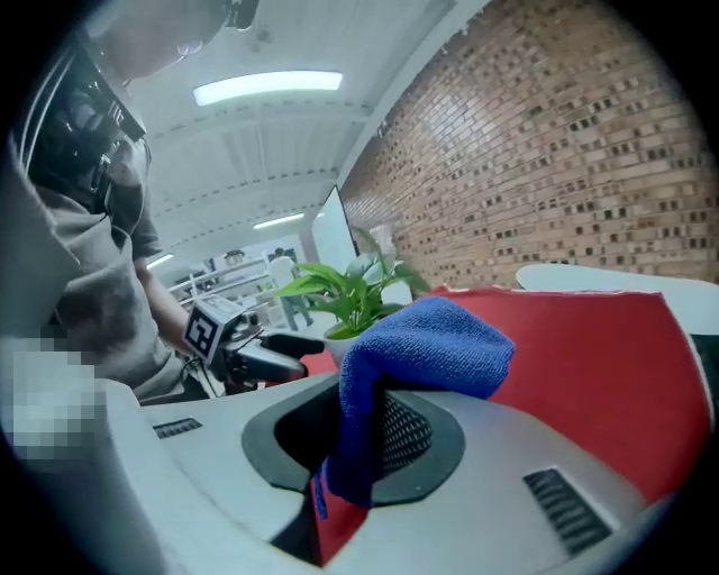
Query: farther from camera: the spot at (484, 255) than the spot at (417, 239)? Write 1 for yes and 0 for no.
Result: 0
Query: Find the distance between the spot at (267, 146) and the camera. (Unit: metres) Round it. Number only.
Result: 2.2
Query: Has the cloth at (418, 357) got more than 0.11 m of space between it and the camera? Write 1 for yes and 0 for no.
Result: 0
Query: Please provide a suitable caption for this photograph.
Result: A gripper's wide-angle view of a workspace beside a brick wall.
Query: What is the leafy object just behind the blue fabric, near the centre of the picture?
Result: A green potted plant
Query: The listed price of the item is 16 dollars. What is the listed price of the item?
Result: The listed price of the item is 16 dollars.
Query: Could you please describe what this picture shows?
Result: A fisheye camera view shows a blue cloth at a gripper, with a red covering, a potted plant, a person in a grey shirt and a brick wall beyond it.
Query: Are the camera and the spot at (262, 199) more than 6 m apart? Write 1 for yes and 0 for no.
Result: 0
